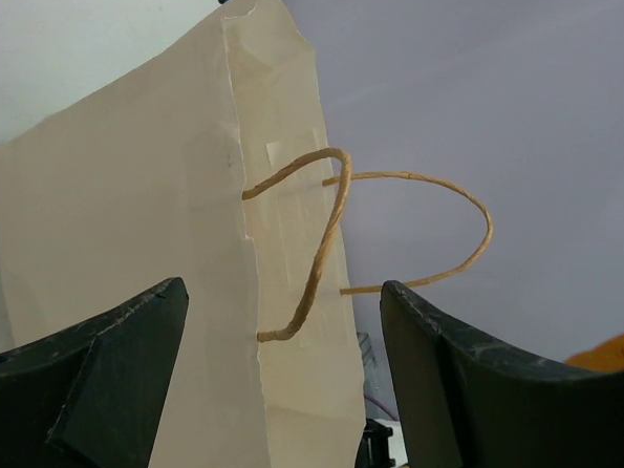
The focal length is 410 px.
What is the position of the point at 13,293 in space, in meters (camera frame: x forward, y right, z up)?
(0.346, -0.261, -0.052)

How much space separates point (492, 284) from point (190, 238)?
680mm

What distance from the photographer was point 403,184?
0.800 metres

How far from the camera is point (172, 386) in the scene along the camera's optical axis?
0.243 metres

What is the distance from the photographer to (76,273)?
11.69 inches

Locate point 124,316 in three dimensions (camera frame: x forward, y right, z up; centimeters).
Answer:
(10.1, -4.7, -2.1)

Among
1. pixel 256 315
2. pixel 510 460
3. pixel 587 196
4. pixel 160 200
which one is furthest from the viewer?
pixel 587 196

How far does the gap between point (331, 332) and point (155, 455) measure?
0.141 m

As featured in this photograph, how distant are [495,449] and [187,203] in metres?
0.204

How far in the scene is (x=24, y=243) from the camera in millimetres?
332

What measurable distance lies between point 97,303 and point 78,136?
122 mm

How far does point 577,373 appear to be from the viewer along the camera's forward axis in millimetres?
66

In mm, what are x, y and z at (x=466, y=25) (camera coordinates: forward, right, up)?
(675, 249, 336)

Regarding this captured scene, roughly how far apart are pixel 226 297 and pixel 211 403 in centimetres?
6.1

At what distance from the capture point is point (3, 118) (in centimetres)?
39.0

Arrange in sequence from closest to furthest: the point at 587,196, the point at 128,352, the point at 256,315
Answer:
the point at 128,352, the point at 256,315, the point at 587,196

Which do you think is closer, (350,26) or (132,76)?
(132,76)

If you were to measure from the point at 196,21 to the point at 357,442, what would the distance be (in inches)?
24.95

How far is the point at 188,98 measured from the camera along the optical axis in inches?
9.16

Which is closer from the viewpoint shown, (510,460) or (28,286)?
(510,460)

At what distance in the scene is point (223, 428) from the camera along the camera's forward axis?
0.220 meters

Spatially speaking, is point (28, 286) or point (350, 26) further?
point (350, 26)

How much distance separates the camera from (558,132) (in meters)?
0.655
